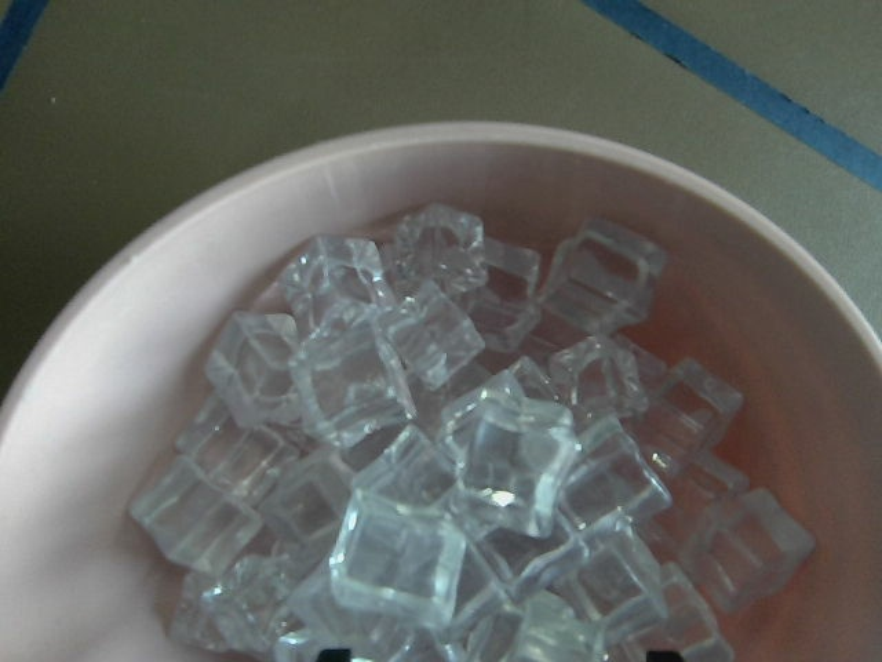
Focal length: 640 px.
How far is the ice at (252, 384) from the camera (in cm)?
16.6
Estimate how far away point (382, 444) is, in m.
0.167
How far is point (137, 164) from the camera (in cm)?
21.0
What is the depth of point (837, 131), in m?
0.220
